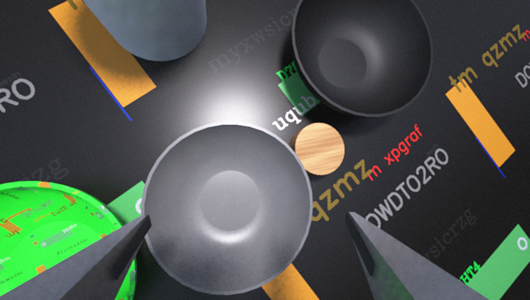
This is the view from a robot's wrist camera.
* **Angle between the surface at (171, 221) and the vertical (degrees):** 44
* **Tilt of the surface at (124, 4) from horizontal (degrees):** 89
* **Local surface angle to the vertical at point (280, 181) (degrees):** 49
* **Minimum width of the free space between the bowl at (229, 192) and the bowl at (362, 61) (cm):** 6.1
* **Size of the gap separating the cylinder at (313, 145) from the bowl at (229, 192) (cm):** 0.9
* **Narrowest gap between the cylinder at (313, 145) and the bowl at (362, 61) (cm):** 1.8
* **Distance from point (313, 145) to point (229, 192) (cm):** 10.9
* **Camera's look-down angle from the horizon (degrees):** 78
